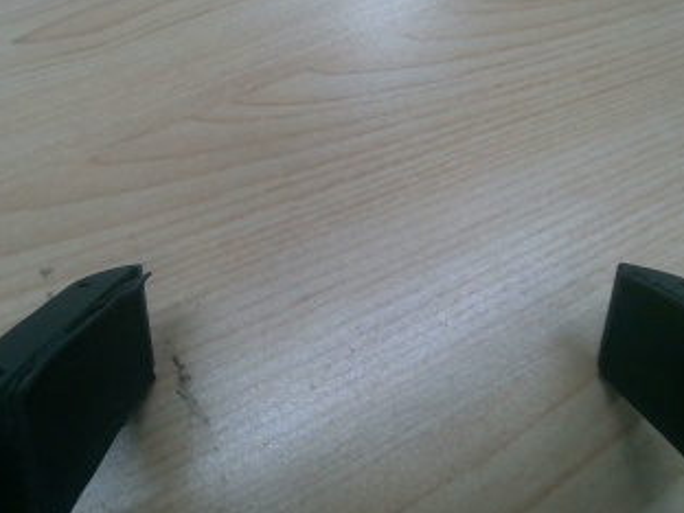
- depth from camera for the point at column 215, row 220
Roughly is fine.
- Estimated at 11 cm.
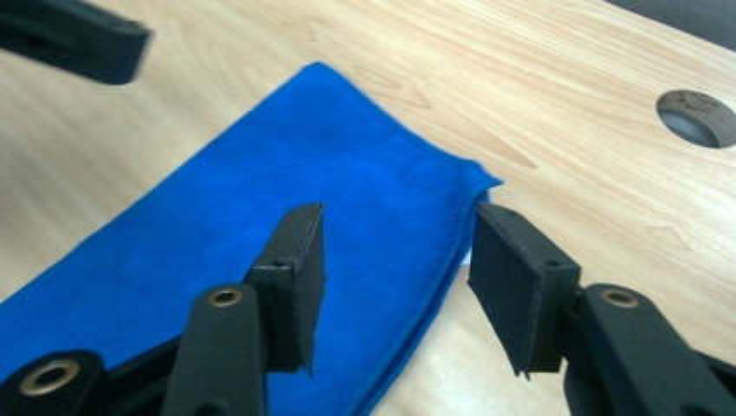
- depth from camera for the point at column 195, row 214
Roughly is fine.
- Estimated at 19 cm.
